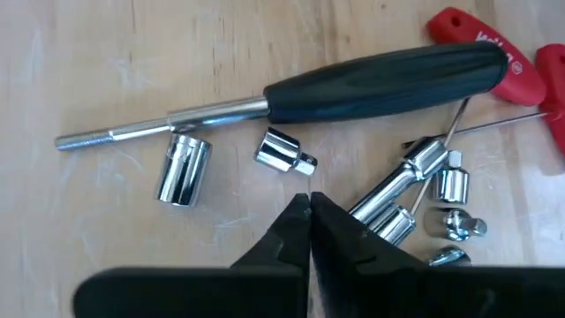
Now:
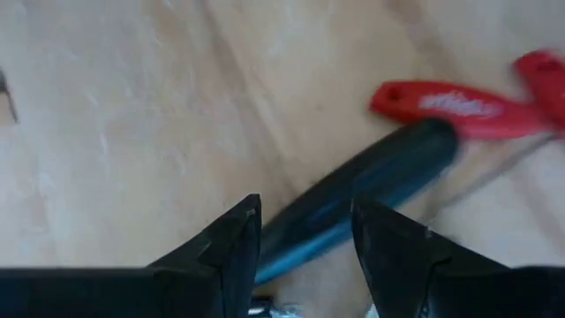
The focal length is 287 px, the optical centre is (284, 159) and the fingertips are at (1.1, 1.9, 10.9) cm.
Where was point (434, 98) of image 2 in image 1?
[485, 37]
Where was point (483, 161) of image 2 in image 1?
[491, 113]
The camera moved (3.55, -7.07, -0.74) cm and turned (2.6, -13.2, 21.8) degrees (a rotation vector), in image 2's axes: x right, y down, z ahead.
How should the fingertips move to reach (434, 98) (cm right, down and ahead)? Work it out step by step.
Same point in image 1: (485, 37)
Lens distortion: small
Corrected for the turn = (485, 37) rotated by (-2.6, 13.2, -21.8) degrees = (521, -60)
Parallax in y = -60 - 98 = -158 px
Pixels from centre = -60 - 159 = -219 px
Depth = (focal length * move down - pixels from centre * move ahead) / parallax = (287 * (-7.07) - (-219) * (-0.74)) / (-158) = (-2029.09 - 162.06) / (-158) = -2191.15 / (-158) = 13.9 cm
Right of the camera = (x - centre x) * depth / focal length = (434 - 284) * 13.9 / 287 = 7.3 cm
Down from the camera = (y - centre y) * depth / focal length = (98 - 159) * 13.9 / 287 = -3.0 cm
From the fingertips = (right, down, depth) - fingertips = (7.3, -3.0, 13.9) - (1.1, 1.9, 10.9) = (6.2, -4.9, 3.0) cm
Between the fingers? no
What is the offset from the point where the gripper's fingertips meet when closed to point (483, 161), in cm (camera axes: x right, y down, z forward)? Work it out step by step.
Same point in image 1: (491, 113)
Lens distortion: small
Corrected for the turn = (491, 113) rotated by (-2.6, 13.2, -21.8) degrees = (568, 15)
Parallax in y = 15 - 161 = -146 px
Pixels from centre = 15 - 159 = -144 px
Depth = (focal length * move down - pixels from centre * move ahead) / parallax = (287 * (-7.07) - (-144) * (-0.74)) / (-146) = (-2029.09 - 106.56) / (-146) = -2135.65 / (-146) = 14.6 cm
Right of the camera = (x - centre x) * depth / focal length = (483 - 284) * 14.6 / 287 = 10.1 cm
Down from the camera = (y - centre y) * depth / focal length = (161 - 159) * 14.6 / 287 = 0.1 cm
From the fingertips = (right, down, depth) - fingertips = (10.1, 0.1, 14.6) - (1.1, 1.9, 10.9) = (9.0, -1.8, 3.7) cm
Between the fingers? no
